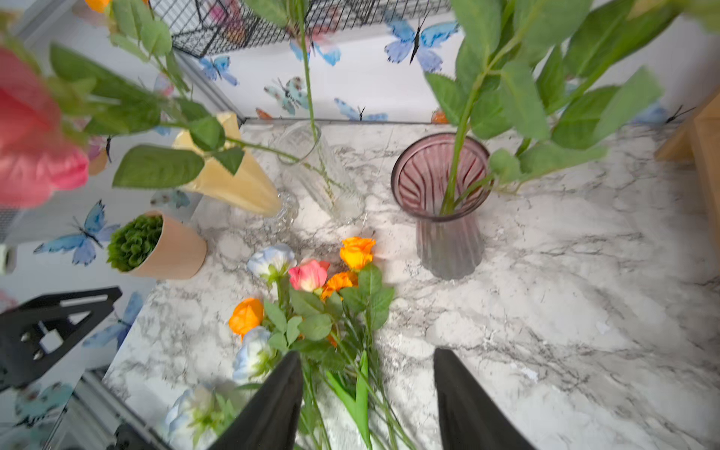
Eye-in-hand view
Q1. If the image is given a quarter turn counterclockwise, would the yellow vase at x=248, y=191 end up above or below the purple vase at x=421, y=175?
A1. Below.

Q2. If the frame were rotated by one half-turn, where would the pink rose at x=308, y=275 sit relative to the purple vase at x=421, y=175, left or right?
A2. Right.

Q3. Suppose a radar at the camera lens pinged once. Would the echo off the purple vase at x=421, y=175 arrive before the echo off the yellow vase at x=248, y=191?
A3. Yes.

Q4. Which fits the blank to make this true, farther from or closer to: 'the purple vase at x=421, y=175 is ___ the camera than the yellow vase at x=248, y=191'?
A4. Closer to.

